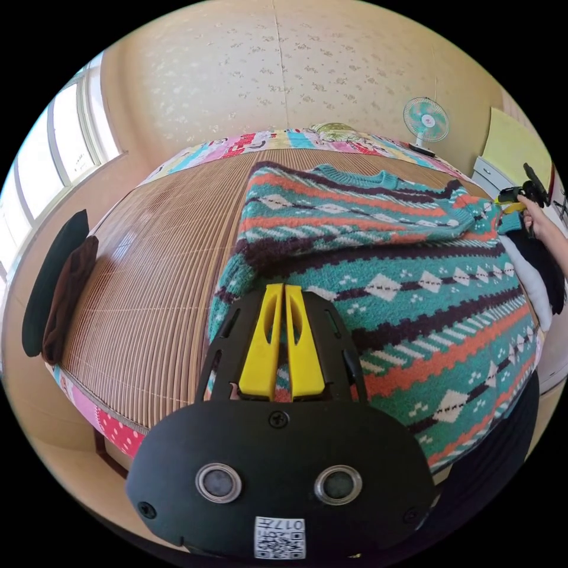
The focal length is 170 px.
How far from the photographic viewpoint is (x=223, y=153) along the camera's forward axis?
703 mm

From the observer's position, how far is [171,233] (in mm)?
307

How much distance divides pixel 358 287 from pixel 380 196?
241 millimetres

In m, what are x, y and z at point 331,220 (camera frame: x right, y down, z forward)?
(0.060, -0.093, 0.209)

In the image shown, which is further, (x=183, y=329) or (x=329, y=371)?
(x=183, y=329)

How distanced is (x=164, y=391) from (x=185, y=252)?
22.2 centimetres

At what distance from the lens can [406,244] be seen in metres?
0.202

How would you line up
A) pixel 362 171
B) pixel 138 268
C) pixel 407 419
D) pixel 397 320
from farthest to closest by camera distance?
pixel 362 171 > pixel 138 268 > pixel 397 320 > pixel 407 419

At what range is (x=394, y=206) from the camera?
268mm

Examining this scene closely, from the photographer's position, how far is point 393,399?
4.39 inches

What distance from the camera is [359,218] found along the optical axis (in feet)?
0.711

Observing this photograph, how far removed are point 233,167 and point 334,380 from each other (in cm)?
71.0

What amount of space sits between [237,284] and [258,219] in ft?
0.344

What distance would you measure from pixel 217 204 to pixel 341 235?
12.11 inches

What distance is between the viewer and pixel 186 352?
16.8cm

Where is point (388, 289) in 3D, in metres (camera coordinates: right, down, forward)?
(0.118, -0.001, 0.174)

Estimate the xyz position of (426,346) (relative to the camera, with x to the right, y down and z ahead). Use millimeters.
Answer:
(145, 58, 132)

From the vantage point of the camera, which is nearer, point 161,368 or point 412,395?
point 412,395

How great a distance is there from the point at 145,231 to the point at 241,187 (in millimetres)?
286

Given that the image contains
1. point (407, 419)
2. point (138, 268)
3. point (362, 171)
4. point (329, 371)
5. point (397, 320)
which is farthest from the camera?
point (362, 171)

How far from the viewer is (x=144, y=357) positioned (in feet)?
0.536

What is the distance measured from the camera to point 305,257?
20.7cm

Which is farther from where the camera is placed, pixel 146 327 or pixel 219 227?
pixel 219 227
